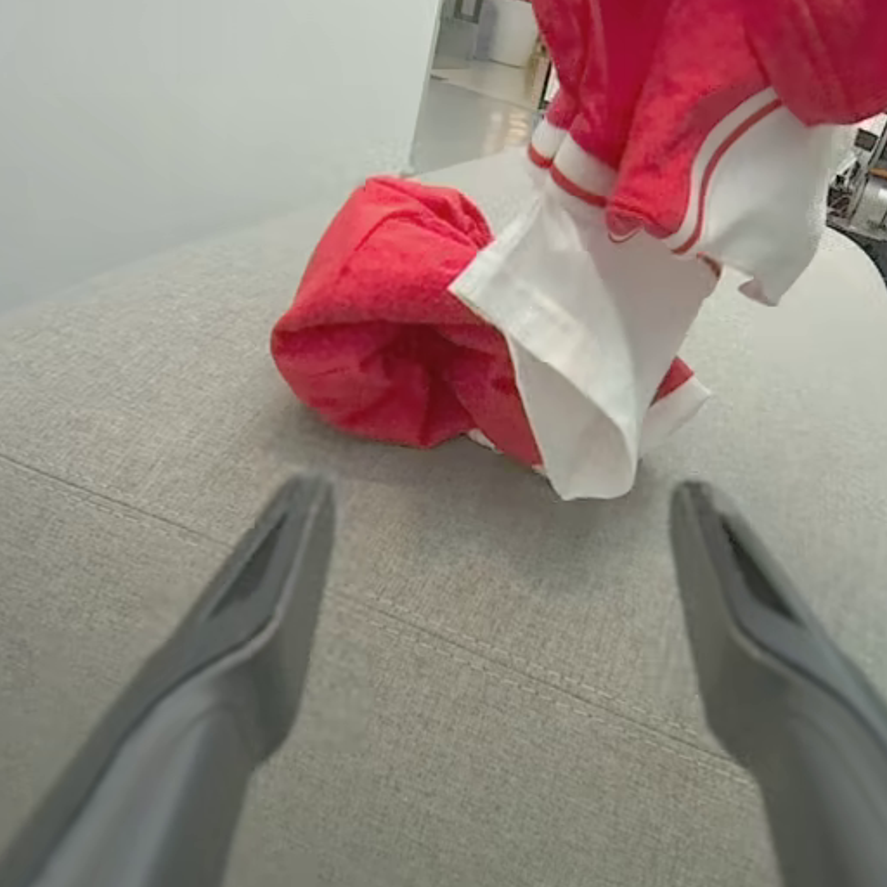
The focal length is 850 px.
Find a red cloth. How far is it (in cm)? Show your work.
Position in the image: (395, 362)
Edge pixels: (398, 442), (438, 187)
Apparent span = sqrt((438 - 398)**2 + (442 - 187)**2) = 258 px
Real span ~ 10.0 cm
Depth = focal length * real span / apparent span = 850 * 10.0 / 258 = 32.9 cm
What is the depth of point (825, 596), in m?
0.336
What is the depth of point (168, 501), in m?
0.325
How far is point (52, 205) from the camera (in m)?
0.730
